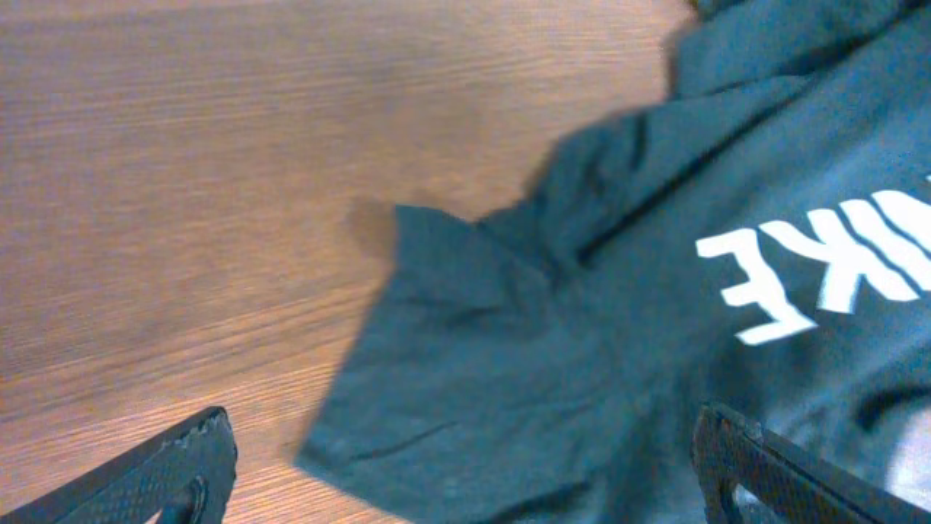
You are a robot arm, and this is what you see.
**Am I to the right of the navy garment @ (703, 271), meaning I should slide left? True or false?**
False

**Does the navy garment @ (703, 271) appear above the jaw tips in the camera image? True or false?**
True.

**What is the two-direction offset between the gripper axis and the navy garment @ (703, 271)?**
Go 165 millimetres right and 77 millimetres down.

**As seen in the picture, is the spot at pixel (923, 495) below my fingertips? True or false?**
True.

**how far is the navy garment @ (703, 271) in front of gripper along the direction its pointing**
Around 222 millimetres to go.

